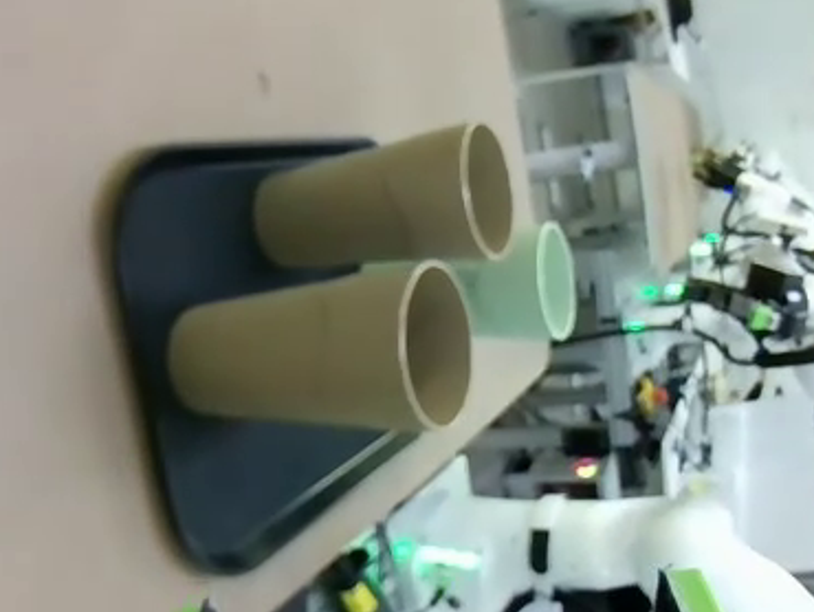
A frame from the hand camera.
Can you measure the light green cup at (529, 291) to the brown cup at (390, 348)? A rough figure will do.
217 millimetres.
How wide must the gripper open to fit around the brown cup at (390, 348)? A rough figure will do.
70 millimetres.
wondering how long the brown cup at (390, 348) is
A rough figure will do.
166 millimetres.
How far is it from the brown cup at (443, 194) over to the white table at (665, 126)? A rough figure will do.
2259 millimetres.
